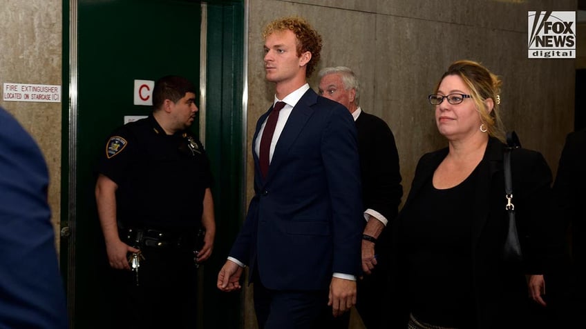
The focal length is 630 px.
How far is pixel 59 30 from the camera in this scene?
140 inches

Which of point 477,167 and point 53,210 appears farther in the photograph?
point 53,210

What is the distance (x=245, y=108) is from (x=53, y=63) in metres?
1.26

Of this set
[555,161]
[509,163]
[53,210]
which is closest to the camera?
[509,163]

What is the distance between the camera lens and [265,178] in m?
2.76

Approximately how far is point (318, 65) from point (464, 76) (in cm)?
211

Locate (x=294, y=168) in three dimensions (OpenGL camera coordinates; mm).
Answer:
(7, -17, -2623)

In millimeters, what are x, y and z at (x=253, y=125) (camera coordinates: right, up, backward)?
(-270, 268, -4258)

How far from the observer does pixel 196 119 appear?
4.23 m

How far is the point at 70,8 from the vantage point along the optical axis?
12.1 ft

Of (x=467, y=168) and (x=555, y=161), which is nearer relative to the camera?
(x=467, y=168)

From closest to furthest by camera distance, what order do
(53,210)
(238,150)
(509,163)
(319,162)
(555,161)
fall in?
(509,163)
(319,162)
(53,210)
(238,150)
(555,161)

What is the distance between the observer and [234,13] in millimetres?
4246

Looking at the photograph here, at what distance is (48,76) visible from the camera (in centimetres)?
355

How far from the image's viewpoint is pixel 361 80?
15.4 ft

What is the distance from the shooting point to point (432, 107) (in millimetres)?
5086

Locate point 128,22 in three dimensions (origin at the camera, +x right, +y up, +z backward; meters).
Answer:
(-1.03, 0.89, -3.92)

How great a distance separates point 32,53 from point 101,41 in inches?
18.0

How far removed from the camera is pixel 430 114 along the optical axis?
5.13m

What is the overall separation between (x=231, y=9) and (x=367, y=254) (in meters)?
1.92

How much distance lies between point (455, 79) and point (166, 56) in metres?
2.19

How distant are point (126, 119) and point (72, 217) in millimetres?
687

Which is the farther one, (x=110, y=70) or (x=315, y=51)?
(x=110, y=70)
